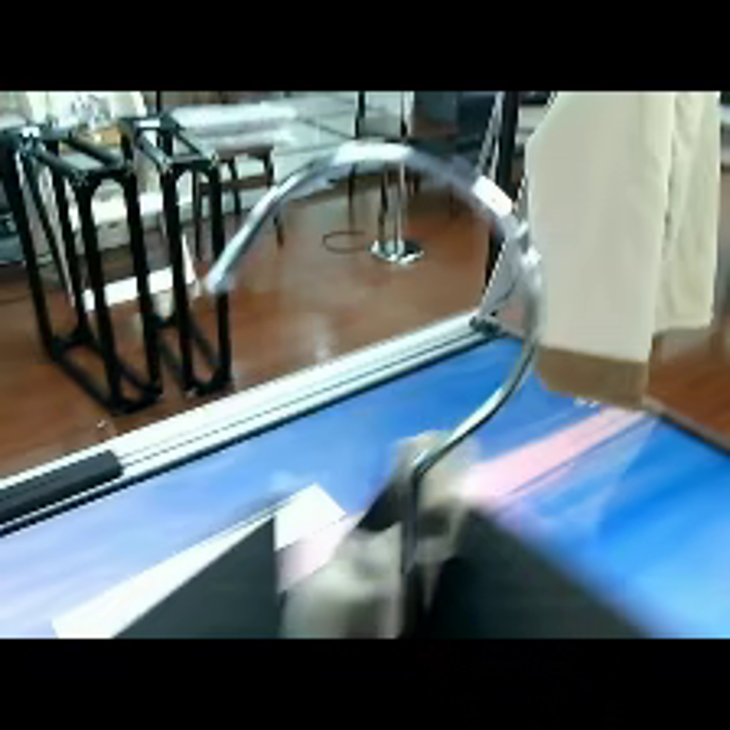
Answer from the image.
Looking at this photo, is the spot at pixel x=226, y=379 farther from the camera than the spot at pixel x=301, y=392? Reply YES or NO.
YES
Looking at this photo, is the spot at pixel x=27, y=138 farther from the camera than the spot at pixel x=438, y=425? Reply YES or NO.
YES
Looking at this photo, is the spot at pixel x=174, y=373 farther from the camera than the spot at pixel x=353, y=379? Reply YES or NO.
YES
